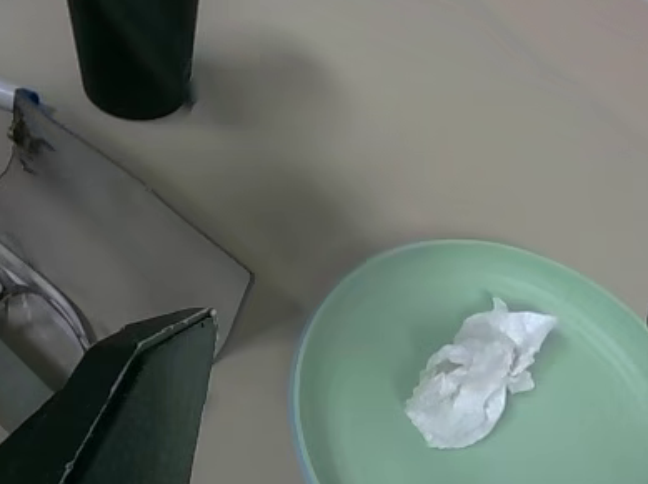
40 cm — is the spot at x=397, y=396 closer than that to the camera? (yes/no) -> yes
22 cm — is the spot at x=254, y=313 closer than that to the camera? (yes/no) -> no
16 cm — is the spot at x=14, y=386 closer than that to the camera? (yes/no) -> no
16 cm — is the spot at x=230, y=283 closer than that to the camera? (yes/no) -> no
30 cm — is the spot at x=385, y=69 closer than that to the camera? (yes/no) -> no
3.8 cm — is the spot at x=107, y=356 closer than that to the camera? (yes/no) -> no
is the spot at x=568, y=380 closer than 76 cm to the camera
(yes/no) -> yes
